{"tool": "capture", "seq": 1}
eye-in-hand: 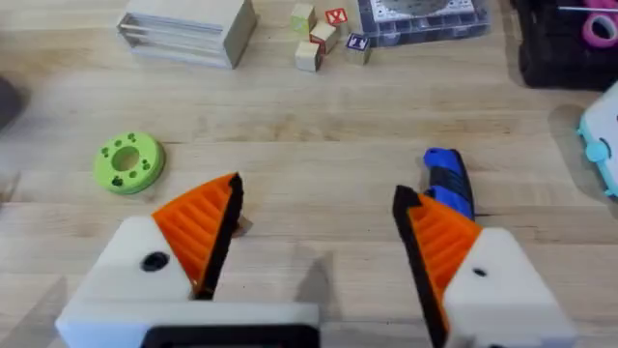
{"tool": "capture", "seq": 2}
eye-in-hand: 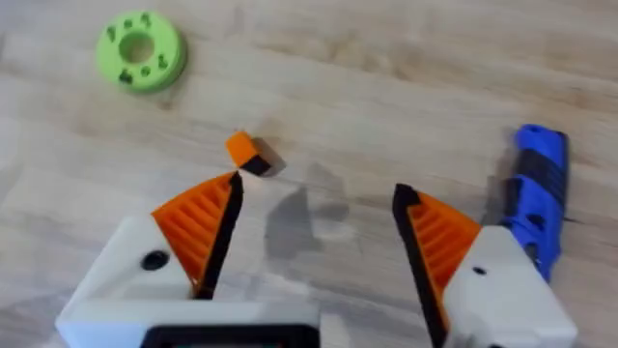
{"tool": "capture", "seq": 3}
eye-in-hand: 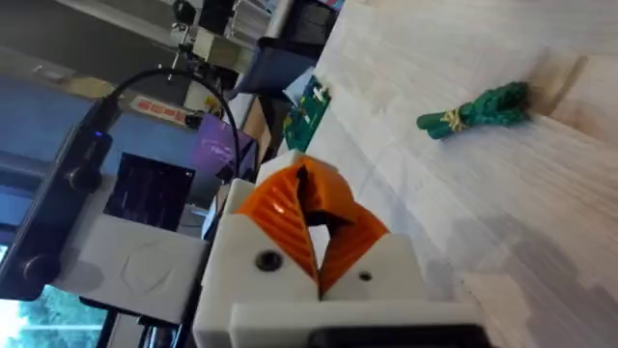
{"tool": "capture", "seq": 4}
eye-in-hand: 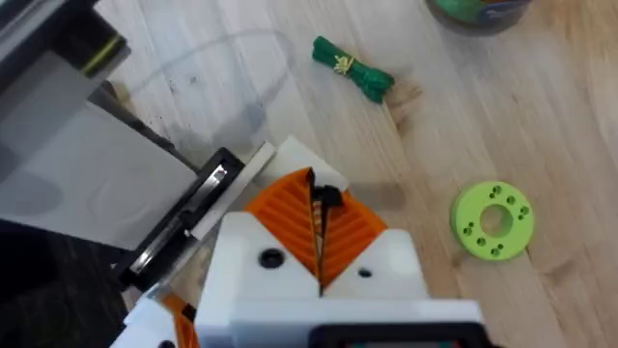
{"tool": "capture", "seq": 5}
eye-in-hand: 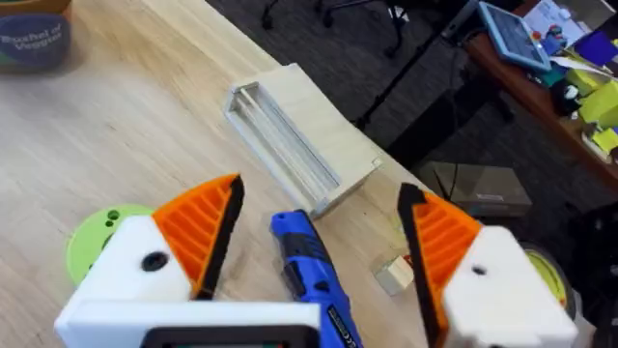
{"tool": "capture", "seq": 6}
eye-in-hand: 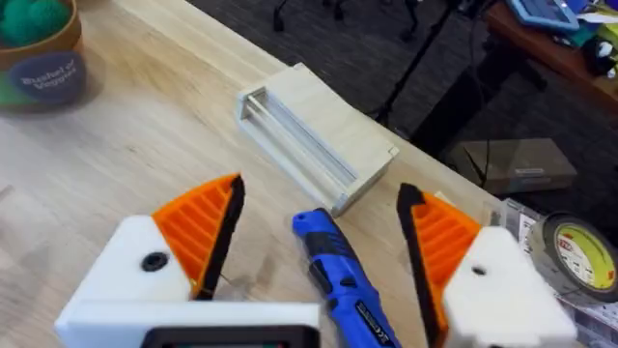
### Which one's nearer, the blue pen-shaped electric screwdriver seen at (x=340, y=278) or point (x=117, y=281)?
point (x=117, y=281)

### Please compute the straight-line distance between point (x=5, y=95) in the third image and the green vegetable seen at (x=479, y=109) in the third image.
3013 mm

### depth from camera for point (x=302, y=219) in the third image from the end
166 mm

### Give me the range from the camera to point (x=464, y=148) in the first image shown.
461 mm

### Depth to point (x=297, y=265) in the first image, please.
411 mm

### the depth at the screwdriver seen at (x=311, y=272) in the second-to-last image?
354 mm

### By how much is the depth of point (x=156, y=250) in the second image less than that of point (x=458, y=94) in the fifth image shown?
1203 mm

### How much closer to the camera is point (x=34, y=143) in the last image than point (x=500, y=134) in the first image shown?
89 mm

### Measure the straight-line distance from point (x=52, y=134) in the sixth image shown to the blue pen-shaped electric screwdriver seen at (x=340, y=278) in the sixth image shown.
348 mm

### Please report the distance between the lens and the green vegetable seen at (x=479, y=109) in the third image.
286 mm

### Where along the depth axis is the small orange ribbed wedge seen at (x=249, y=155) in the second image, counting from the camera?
315 mm

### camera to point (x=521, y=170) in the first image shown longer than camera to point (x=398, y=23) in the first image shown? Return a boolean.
false

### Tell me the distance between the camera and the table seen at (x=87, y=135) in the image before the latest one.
370 mm

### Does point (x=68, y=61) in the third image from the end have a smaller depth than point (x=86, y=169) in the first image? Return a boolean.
true

